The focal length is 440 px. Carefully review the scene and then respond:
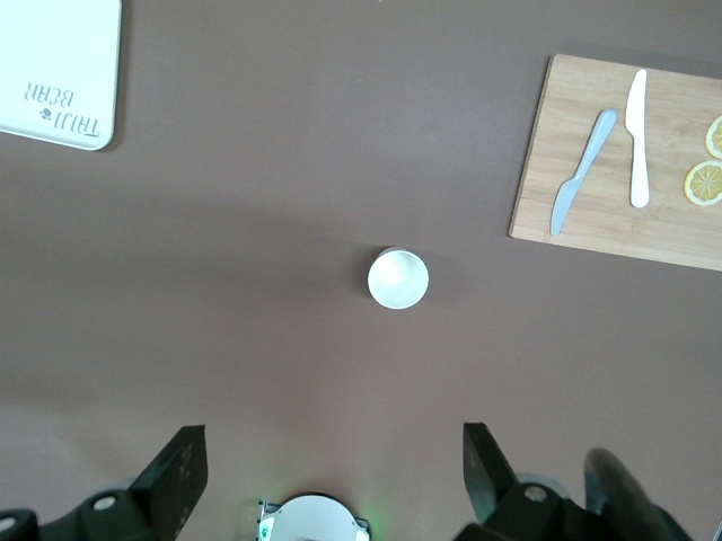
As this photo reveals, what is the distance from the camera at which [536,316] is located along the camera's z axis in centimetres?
64.4

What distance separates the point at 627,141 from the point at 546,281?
0.700 ft

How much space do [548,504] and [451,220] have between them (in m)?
0.537

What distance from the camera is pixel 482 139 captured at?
23.09 inches

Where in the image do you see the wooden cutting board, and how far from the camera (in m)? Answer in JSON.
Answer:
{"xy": [618, 158], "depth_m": 0.581}

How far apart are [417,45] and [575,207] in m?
0.304

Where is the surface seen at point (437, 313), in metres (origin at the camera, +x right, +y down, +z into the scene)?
(0.109, 0.062, 0.648)

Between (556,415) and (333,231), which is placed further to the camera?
(556,415)

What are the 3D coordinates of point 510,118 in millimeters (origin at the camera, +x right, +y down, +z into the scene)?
(196, -205, 579)

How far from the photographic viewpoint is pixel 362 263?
0.634m

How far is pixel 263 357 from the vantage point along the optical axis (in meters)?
0.674

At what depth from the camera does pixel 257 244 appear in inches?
24.85

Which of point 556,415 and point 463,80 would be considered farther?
point 556,415

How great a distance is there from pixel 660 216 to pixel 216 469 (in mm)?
784

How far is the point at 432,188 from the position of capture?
0.605 metres

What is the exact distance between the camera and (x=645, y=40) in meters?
0.551

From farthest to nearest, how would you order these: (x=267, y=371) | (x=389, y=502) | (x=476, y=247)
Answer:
(x=389, y=502) > (x=267, y=371) > (x=476, y=247)

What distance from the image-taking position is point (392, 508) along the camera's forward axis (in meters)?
0.734
